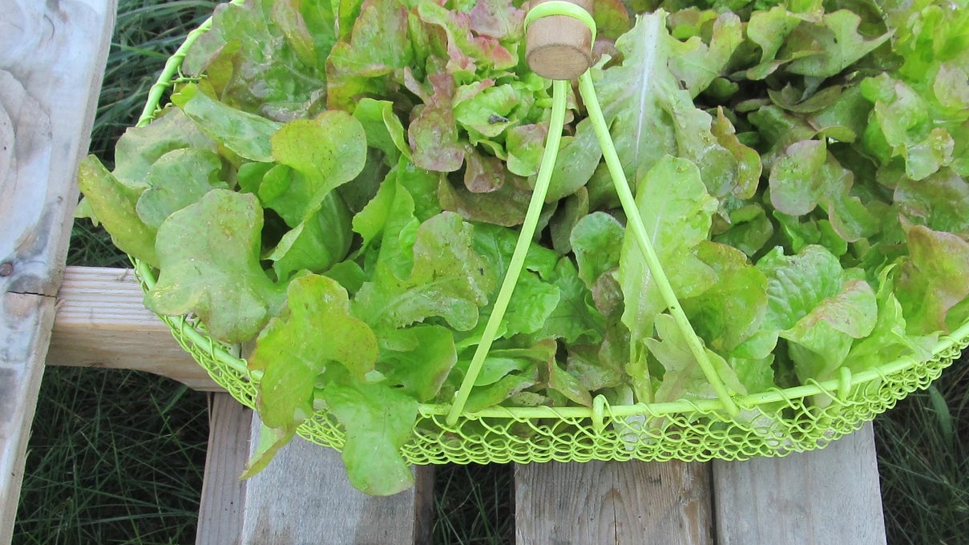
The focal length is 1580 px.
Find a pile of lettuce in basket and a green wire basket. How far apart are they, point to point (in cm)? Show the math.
Pile of lettuce in basket: at (593, 201), depth ≈ 68.7 cm
Green wire basket: at (624, 421), depth ≈ 65.7 cm
Gap in the image plane ≈ 9.6 cm
Depth gap = 68.7 - 65.7 = 3.0 cm
Total distance = √(gap in the image plane² + depth gap²) = √(9.6² + 3.0²) = 10.1 cm
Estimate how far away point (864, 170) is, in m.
0.714
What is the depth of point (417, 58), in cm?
66.4
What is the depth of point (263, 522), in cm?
75.0
